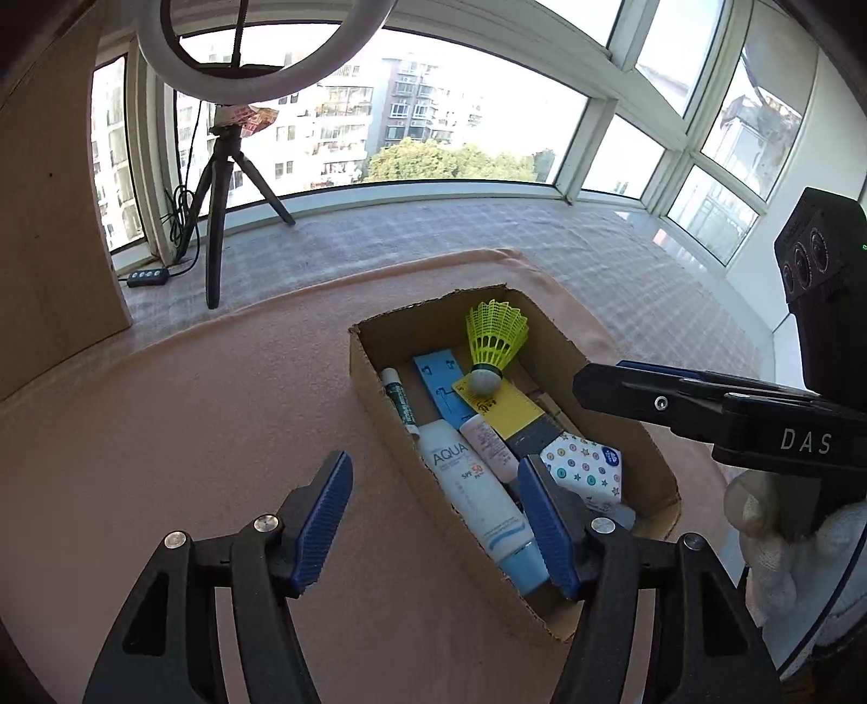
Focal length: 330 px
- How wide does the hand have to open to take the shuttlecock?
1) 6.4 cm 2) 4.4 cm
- 2
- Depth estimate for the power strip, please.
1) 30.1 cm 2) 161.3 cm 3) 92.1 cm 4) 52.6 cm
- 1
